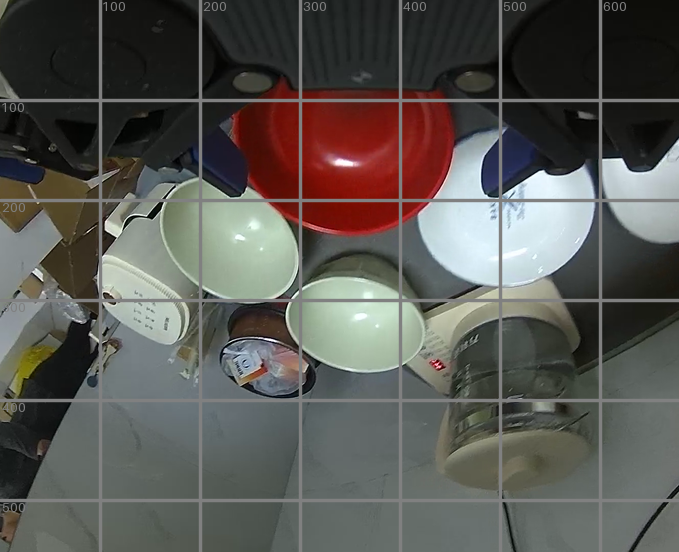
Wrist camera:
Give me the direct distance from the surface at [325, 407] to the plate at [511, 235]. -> 76.5 cm
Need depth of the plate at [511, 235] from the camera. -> 36.0 cm
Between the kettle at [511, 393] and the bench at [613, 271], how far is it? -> 20.8 cm
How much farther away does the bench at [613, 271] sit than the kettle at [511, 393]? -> 5.4 cm
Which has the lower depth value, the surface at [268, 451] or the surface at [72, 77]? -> the surface at [72, 77]
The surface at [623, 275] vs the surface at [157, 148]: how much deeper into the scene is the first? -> 27.9 cm
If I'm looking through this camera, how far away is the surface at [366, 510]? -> 60.3 cm
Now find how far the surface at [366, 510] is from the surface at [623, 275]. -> 57.6 cm
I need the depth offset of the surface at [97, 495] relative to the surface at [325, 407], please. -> -38.7 cm
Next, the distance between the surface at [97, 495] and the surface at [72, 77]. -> 88.1 cm
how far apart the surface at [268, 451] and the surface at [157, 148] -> 97.5 cm
